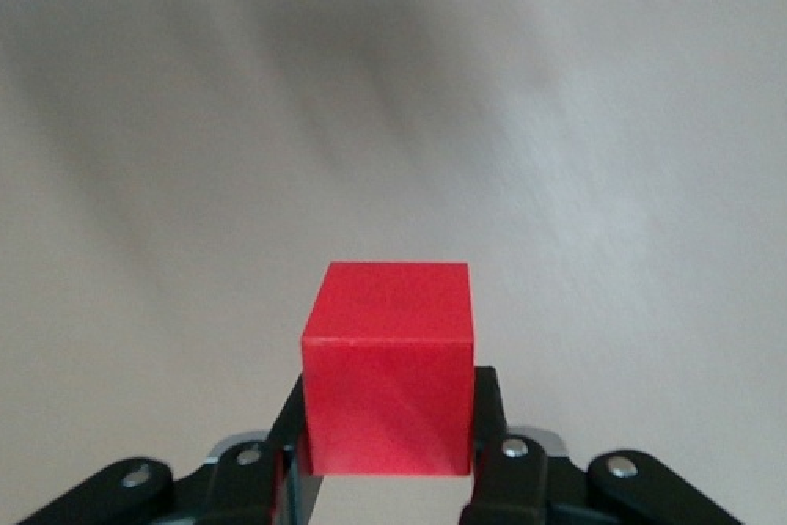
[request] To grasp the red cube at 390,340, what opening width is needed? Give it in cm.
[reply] 3.4 cm
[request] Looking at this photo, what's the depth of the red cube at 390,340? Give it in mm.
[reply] 119 mm
